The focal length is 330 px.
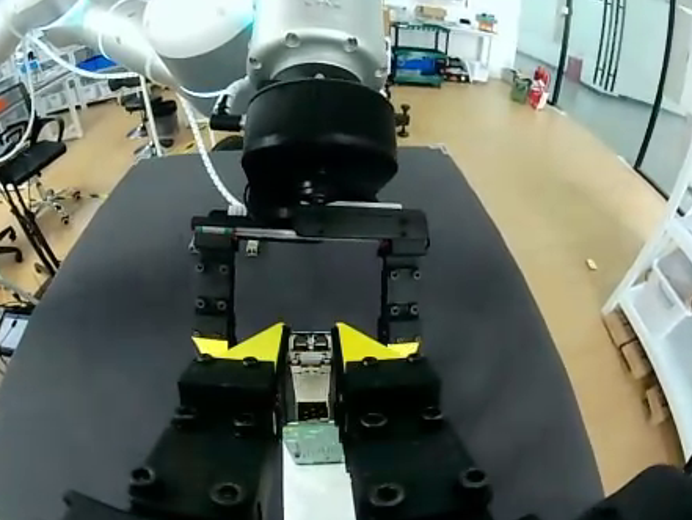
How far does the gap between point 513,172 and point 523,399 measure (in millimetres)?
2106

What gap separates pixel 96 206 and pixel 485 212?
2211 mm

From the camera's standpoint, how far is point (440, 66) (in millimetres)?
3266

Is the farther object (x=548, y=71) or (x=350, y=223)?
(x=548, y=71)

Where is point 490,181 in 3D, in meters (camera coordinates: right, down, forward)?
(0.917, -0.465, 1.911)

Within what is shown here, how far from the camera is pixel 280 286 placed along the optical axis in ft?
1.29

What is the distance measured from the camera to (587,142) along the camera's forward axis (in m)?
2.45

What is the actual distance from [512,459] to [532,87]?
3.99 m

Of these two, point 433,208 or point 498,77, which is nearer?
point 433,208

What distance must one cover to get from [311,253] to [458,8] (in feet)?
13.83

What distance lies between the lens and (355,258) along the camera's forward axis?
0.43 m

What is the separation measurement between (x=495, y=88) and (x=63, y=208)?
4.52 metres

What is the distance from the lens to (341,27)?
15.5 cm

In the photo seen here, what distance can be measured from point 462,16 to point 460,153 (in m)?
2.46

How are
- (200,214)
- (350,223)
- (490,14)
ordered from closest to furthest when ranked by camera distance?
1. (350,223)
2. (200,214)
3. (490,14)

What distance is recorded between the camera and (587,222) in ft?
5.34

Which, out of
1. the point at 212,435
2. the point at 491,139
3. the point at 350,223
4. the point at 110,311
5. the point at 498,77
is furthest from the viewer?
the point at 498,77

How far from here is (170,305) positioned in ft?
1.18

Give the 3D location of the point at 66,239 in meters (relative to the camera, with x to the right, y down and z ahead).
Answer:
(-1.665, -0.046, 1.472)

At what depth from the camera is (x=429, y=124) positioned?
98.39 inches

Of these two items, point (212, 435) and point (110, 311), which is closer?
point (212, 435)

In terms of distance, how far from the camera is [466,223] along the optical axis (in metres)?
0.47

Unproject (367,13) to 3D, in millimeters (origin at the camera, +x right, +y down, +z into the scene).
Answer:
(16, -152, 165)
